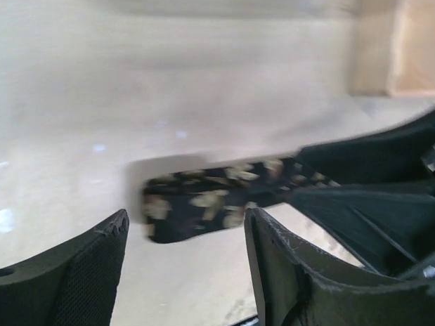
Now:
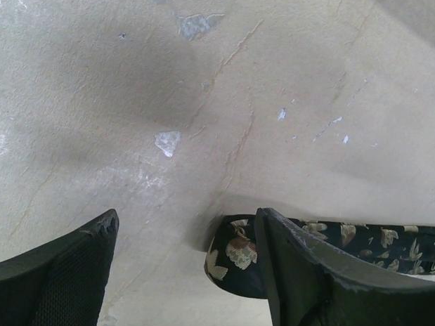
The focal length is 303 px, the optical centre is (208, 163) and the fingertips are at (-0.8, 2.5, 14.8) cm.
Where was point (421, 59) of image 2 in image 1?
[217, 33]
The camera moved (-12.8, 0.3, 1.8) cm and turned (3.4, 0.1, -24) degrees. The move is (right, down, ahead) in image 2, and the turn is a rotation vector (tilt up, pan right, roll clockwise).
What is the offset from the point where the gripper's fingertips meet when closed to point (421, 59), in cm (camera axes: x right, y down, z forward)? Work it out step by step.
Match in image 1: (217, 33)
Lens distortion: small
Corrected for the turn = (217, 33) rotated by (-3.4, -0.1, 24) degrees = (264, 68)
Disparity in x = 264 - 421 = -157 px
Pixels from centre = 264 - 208 = 56 px
Depth = (focal length * move right - pixels from centre * move ahead) / disparity = (303 * (-12.8) - 56 * 1.8) / (-157) = (-3878.4 - 100.8) / (-157) = -3979.2 / (-157) = 25.3 cm
Right of the camera: about 18.1 cm
Down from the camera: about -8.9 cm
Offset = (right, down, depth) - fingertips = (18.1, -8.9, 25.3) - (-0.8, 2.5, 14.8) = (18.9, -11.4, 10.5) cm
If I closed now, would that point be between the fingertips? no
